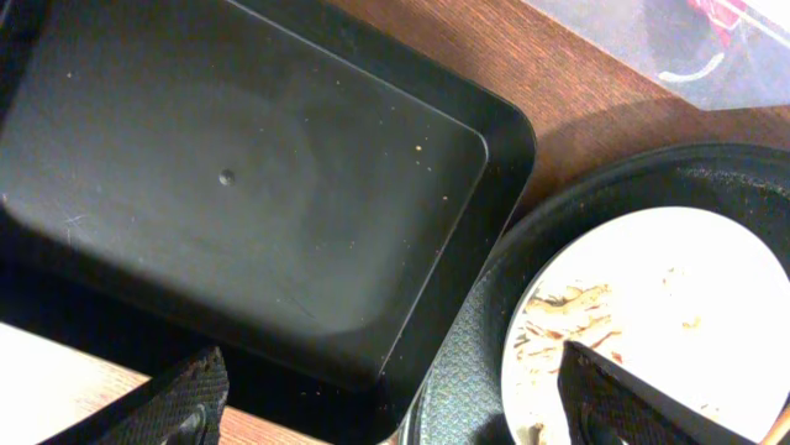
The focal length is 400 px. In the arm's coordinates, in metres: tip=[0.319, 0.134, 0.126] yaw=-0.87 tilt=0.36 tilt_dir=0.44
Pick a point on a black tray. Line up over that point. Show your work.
Black tray: at (247, 186)
Where the gripper would land: (370, 257)
Gap right in the image ≈ -0.066 m
Gap up in the image ≈ 0.039 m
Image right, in the arm's axes = (cos(yaw), sin(yaw)) = (cos(-0.87), sin(-0.87)) = (0.645, -0.764)
Image up, in the arm's axes = (-sin(yaw), cos(yaw)) = (0.764, 0.645)
Move = gap right × image right + gap up × image up = -0.066 × (0.645, -0.764) + 0.039 × (0.764, 0.645) = (-0.013, 0.076) m
Goal = tip + move = (0.319, 0.134) + (-0.013, 0.076) = (0.306, 0.210) m
Length of the move = √((-0.013)² + 0.076²) = 0.077 m
Already lined up (within 0.02 m)? 0.077 ≥ 0.02, so no
